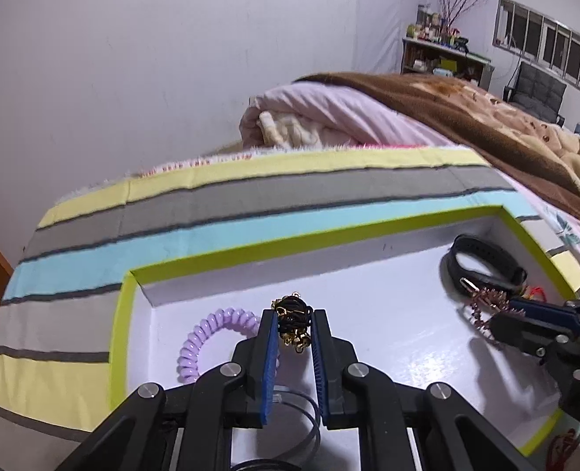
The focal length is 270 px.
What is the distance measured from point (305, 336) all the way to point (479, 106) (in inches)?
39.51

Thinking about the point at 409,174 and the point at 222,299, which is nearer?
the point at 222,299

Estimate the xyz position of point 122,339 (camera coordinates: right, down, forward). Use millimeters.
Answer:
(-82, 50, 106)

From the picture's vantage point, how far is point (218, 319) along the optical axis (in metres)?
0.139

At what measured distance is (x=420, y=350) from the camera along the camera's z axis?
128 millimetres

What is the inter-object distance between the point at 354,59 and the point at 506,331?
1874 millimetres

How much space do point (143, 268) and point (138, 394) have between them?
0.087m

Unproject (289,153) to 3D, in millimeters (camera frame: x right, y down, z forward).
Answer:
(-1, -88, 282)

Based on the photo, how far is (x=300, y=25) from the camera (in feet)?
3.588

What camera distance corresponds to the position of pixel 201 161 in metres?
0.276

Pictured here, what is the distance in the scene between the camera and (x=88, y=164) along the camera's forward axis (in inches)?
32.48

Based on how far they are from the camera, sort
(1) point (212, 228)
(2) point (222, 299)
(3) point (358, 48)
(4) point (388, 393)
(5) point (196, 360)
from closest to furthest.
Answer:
(4) point (388, 393) → (5) point (196, 360) → (2) point (222, 299) → (1) point (212, 228) → (3) point (358, 48)

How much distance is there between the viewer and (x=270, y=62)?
113.7cm

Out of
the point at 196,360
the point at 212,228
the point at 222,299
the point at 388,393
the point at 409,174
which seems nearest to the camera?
the point at 388,393

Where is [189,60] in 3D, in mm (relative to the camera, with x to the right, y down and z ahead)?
(-415, -721, 880)

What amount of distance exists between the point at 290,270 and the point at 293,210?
0.069 m

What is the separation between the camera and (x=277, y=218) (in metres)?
0.209

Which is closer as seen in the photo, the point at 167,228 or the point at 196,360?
the point at 196,360

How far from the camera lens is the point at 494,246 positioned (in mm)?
162

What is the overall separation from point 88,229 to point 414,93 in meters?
0.666

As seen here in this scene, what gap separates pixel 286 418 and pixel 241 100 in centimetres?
130.9

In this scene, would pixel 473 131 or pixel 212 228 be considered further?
pixel 473 131

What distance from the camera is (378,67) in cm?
168.8
